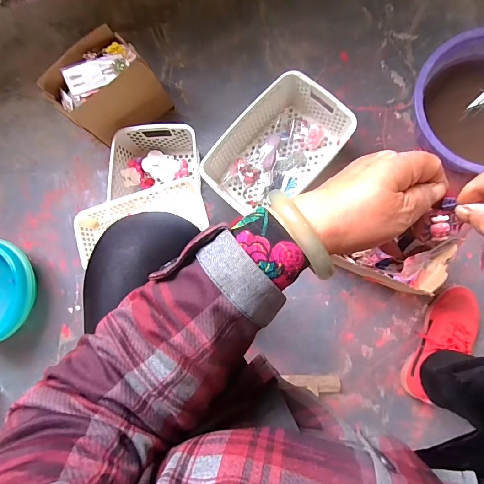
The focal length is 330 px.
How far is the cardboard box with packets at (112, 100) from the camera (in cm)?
72.3
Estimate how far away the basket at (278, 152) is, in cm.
71.5
